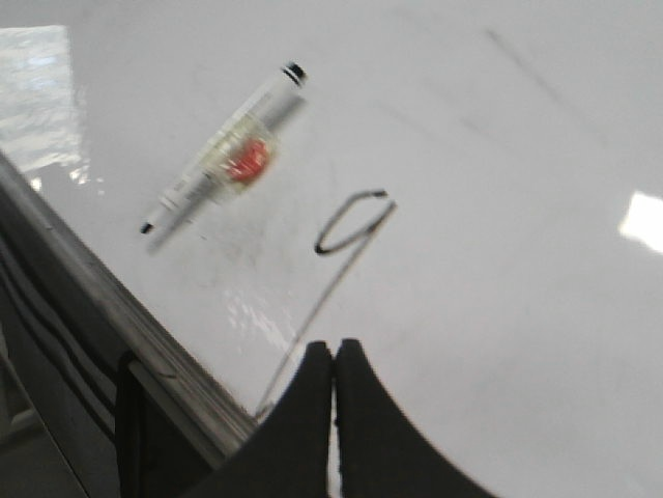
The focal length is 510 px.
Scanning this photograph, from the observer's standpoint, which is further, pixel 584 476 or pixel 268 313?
pixel 268 313

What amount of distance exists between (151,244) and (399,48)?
196 mm

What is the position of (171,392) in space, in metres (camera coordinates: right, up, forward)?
(-0.082, -0.077, 0.254)

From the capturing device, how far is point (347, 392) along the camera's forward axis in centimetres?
8.7

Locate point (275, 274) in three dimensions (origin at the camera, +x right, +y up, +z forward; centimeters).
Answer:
(-3.2, -1.9, 26.9)

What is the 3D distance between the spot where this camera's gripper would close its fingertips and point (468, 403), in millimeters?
112

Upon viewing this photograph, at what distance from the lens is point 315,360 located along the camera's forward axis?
100 millimetres

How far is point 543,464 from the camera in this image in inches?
7.48

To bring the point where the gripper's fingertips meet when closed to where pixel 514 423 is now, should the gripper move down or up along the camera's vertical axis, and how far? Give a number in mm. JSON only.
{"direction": "down", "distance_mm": 40}

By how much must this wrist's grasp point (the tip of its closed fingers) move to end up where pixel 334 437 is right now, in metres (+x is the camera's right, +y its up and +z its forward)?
(-0.001, -0.036, 0.057)

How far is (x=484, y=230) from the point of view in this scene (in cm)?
23.6

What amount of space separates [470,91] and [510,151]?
0.046 metres

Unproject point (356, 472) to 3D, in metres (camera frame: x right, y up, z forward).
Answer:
(0.003, -0.030, 0.065)

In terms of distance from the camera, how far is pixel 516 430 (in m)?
0.198

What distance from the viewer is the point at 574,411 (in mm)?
193

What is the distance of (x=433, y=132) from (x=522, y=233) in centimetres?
7.7

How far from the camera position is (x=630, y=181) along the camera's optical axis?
8.75 inches

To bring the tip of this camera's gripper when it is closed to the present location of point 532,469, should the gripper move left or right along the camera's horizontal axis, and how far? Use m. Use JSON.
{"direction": "right", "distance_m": 0.073}

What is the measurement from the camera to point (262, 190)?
0.303 meters

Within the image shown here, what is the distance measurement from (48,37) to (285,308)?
44.2 cm

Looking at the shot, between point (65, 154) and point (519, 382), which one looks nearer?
point (519, 382)

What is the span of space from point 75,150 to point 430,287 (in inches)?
12.55

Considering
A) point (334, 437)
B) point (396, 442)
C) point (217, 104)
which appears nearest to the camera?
point (396, 442)

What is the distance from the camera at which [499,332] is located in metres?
0.214

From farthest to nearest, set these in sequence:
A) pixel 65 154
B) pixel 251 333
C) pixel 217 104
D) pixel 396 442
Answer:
1. pixel 65 154
2. pixel 217 104
3. pixel 251 333
4. pixel 396 442

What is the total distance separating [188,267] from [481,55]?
8.09 inches
